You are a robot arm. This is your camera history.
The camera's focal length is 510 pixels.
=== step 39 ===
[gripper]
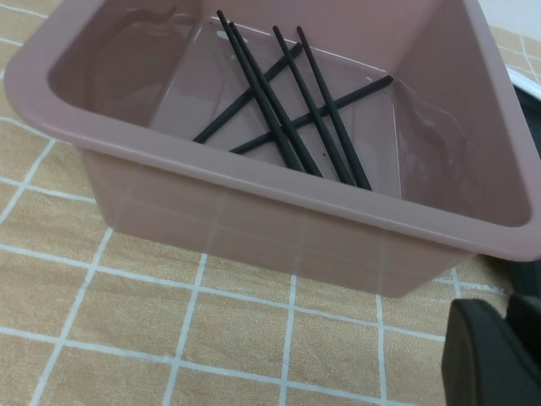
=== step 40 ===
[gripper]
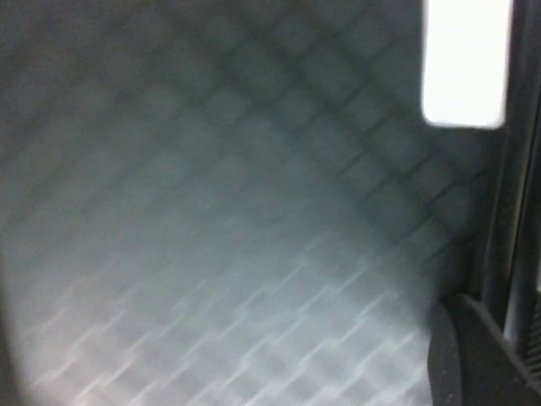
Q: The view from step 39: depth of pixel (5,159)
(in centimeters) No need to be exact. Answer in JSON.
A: {"result_cm": 27}
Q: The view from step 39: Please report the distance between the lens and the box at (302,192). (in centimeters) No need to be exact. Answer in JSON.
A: {"result_cm": 18}
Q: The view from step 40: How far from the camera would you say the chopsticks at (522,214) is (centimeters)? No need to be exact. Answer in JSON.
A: {"result_cm": 11}
